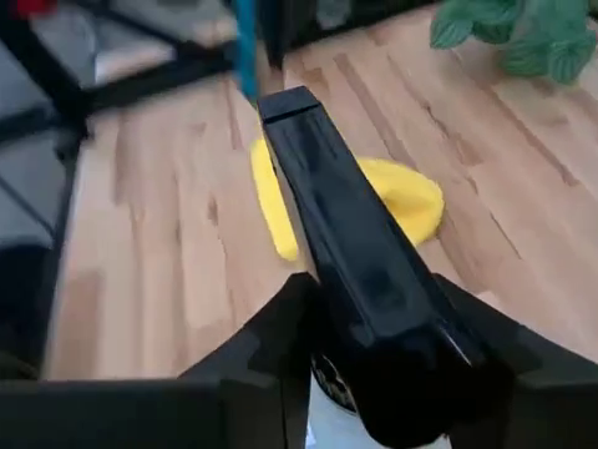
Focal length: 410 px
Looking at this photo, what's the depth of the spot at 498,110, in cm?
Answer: 44.7 cm
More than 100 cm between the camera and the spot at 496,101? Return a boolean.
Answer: false
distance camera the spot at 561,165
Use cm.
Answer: 38.0 cm
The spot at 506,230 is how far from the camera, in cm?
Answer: 35.5 cm
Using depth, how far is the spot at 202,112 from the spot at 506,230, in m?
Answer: 0.443 m
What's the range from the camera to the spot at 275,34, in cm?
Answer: 30.5 cm
